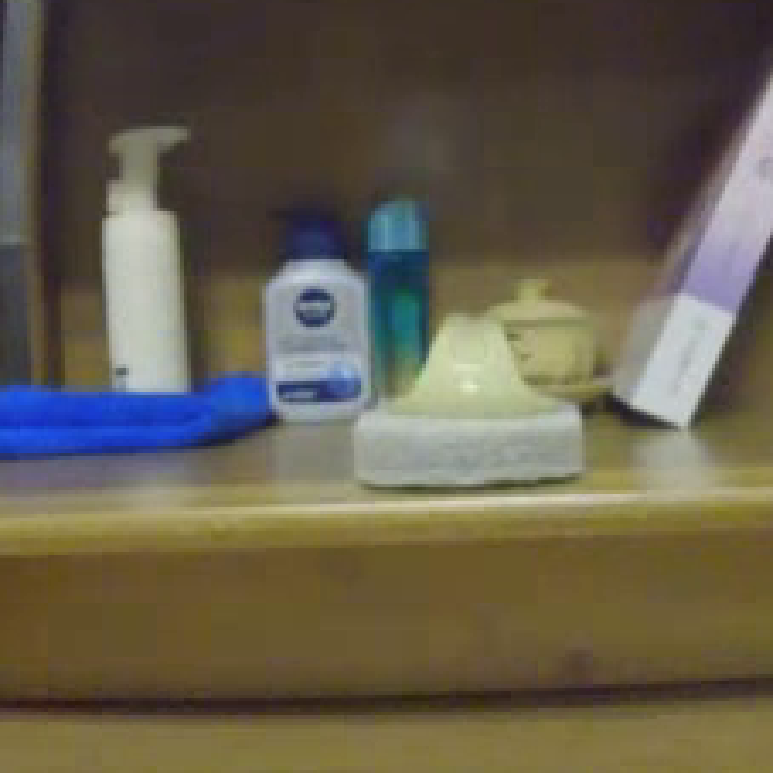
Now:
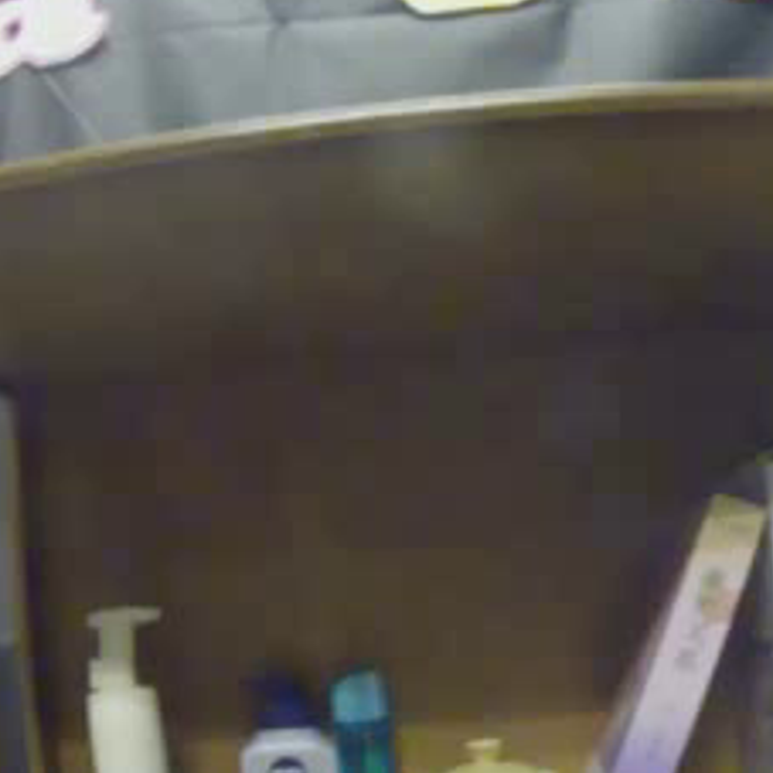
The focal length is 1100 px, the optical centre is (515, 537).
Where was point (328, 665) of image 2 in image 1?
[365, 197]
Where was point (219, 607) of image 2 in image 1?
[248, 159]
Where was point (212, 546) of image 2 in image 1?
[246, 99]
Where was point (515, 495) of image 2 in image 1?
[572, 53]
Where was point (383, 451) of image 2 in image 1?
[435, 5]
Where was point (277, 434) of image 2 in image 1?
out of view
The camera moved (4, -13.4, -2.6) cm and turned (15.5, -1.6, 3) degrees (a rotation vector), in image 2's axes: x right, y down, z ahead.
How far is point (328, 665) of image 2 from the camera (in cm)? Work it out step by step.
Same point in image 1: (365, 197)
Lens distortion: too large to triangulate
Estimated depth ≈ 69.1 cm
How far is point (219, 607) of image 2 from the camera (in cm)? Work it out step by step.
Same point in image 1: (248, 159)
Lens distortion: too large to triangulate
Estimated depth ≈ 69.4 cm
